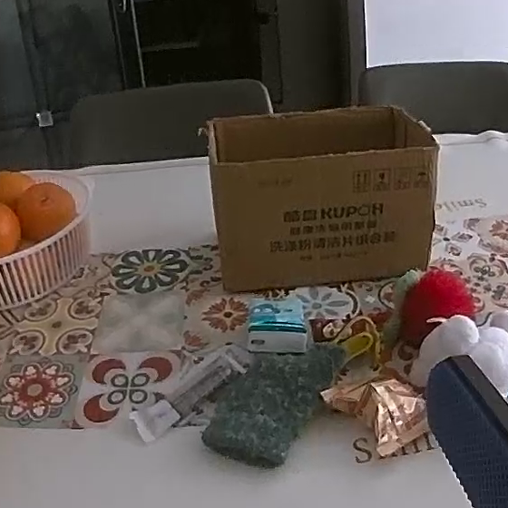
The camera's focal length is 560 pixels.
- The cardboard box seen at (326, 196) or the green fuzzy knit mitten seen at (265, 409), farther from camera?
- the cardboard box
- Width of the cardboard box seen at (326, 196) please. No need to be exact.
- 0.23 m
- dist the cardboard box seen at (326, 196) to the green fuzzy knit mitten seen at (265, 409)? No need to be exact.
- 0.22 m
